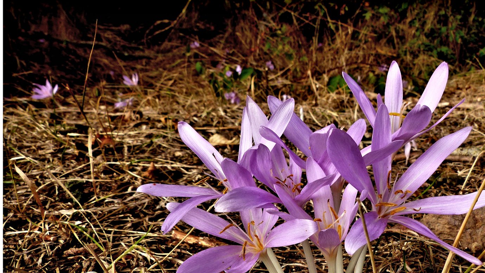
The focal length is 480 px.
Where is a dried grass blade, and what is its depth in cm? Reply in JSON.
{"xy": [451, 257], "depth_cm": 21.5}
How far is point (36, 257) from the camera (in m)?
0.344
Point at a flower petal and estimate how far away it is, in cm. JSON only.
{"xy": [451, 203], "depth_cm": 21.9}
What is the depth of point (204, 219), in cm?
23.5
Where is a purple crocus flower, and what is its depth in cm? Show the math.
Pixel: (401, 186)
Edges: (329, 154), (482, 206)
Span in the image = √((482 − 329)² + (206 − 154)²) = 162 px
Physical span ≈ 7.4 cm
Depth = focal length × physical span / span in the image = 480 × 7.4 / 162 = 21.9 cm
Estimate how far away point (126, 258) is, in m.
0.336
